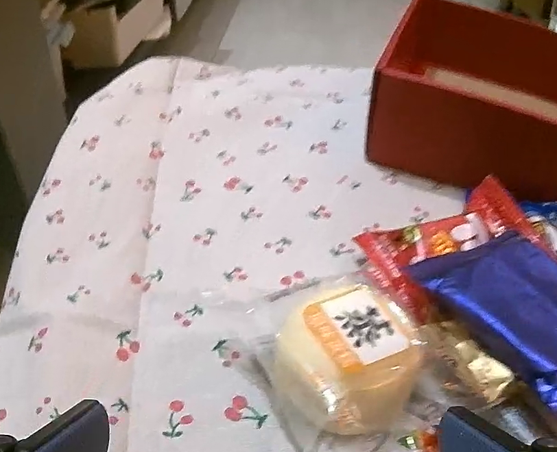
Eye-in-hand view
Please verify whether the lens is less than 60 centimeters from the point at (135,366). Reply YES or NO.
YES
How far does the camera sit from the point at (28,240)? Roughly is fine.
26 centimeters
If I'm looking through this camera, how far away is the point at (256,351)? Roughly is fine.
23 centimeters
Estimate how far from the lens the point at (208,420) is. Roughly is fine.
20 centimeters
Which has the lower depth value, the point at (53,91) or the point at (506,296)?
the point at (506,296)
